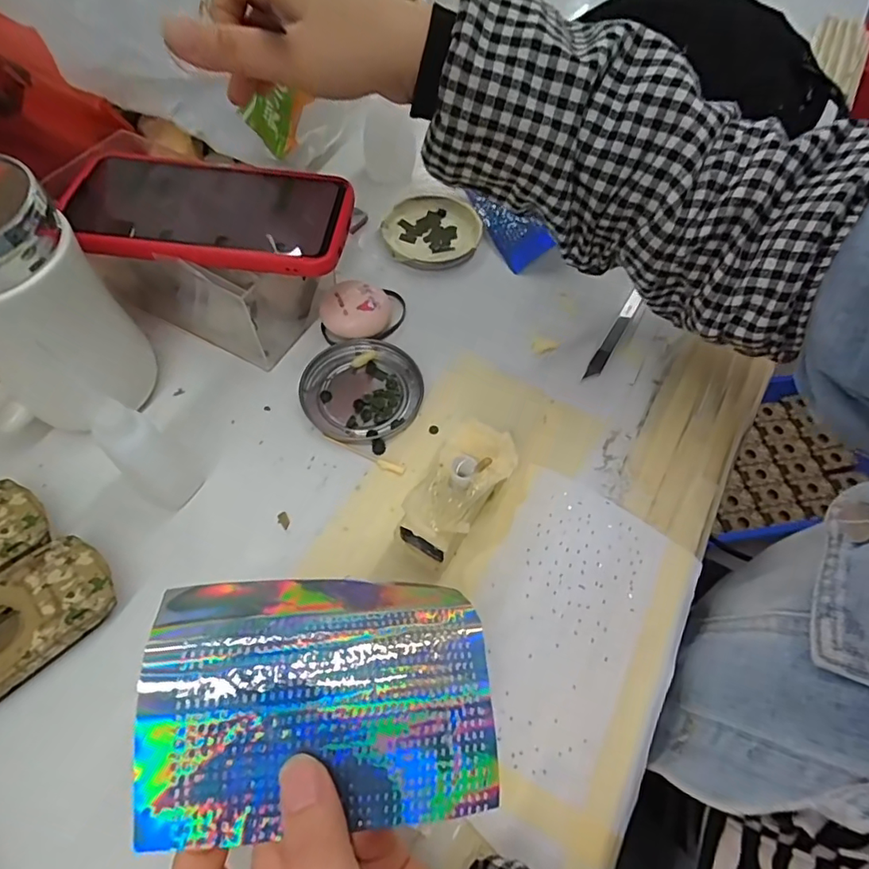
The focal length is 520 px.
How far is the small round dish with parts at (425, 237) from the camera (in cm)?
43.0
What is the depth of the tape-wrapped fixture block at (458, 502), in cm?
29.8
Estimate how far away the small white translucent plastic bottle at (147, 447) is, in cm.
27.9
